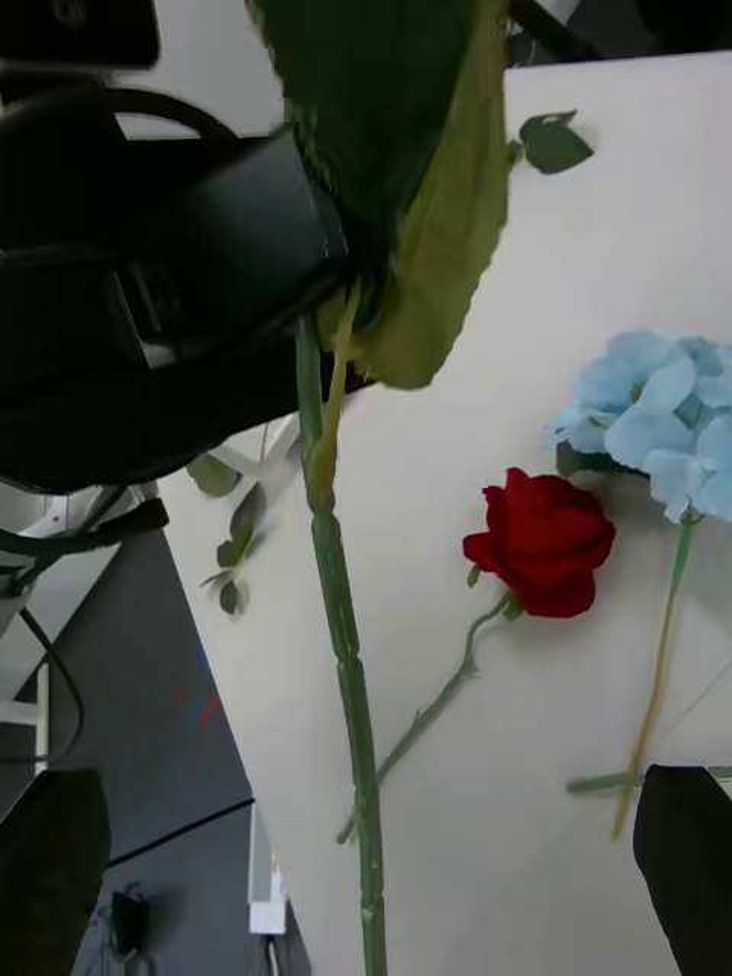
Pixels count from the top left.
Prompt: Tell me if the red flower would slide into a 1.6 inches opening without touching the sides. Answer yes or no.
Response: No

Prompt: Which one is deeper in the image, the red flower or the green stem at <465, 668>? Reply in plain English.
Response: The green stem is further.

